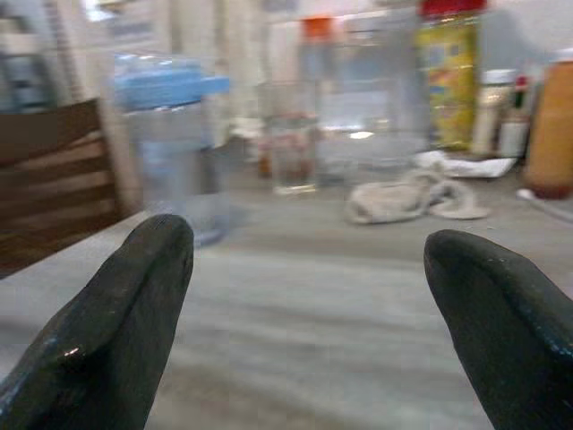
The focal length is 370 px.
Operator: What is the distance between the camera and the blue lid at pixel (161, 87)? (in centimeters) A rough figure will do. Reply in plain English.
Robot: About 32 cm from the camera.
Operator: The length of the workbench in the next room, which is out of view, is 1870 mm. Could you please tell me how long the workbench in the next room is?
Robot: The workbench in the next room is 1870 mm long.
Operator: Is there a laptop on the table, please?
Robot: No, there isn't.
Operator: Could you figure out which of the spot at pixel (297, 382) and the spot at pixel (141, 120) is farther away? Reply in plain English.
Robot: The spot at pixel (141, 120) is more distant.
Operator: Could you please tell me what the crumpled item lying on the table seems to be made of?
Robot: It seems to be made of fabric.
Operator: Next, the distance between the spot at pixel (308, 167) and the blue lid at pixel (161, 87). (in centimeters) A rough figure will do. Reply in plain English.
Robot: Somewhere around 22 cm.
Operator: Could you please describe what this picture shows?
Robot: A blurry view across a grey tabletop shows a clear container with a blue lid, a crumpled cloth, and various bottles and jars towards the back, with two dark gripper fingers in the foreground.
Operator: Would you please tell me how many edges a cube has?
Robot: A cube has 12 edges.
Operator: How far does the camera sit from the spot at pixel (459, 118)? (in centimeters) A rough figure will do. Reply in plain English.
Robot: It's 60 cm away.
